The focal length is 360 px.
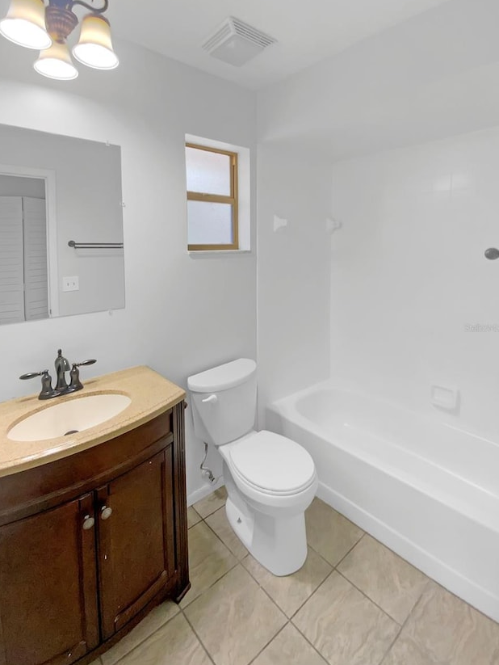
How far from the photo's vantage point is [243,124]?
6.62ft

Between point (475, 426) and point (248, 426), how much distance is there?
135 centimetres

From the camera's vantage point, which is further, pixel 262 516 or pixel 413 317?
pixel 413 317

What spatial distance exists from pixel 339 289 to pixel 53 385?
2039 millimetres

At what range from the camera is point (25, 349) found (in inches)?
55.5

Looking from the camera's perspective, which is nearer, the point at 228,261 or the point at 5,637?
the point at 5,637

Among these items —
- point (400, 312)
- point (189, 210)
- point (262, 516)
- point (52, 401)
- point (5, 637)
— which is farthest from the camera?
point (400, 312)

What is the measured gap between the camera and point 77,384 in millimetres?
1471

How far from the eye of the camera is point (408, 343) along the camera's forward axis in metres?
2.38

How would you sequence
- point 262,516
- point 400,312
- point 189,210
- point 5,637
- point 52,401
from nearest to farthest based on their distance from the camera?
point 5,637, point 52,401, point 262,516, point 189,210, point 400,312

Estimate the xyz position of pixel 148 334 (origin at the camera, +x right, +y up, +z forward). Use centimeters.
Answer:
(-50, -1, 178)

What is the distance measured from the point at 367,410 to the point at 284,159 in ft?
6.00

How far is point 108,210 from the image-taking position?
158 centimetres

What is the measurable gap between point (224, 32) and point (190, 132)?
44cm

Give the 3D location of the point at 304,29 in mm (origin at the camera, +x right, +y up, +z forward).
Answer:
(234, 1282, 1488)

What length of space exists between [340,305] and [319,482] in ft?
4.26

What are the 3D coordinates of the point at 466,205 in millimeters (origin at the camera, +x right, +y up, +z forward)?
(1229, 719, 2012)

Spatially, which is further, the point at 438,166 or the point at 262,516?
the point at 438,166

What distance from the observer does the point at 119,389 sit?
1.48 metres

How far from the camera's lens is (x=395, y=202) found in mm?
2323

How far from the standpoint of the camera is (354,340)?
8.86 feet

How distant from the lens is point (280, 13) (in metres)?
1.39

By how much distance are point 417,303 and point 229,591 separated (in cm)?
191
